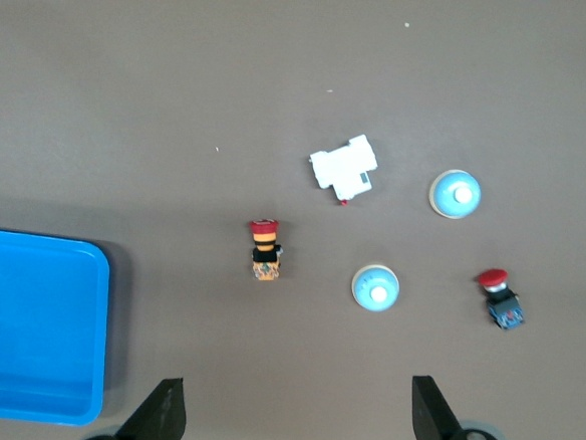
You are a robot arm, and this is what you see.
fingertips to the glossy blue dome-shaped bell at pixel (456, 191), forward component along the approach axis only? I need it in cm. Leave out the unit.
34

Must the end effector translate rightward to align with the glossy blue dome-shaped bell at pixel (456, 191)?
Yes

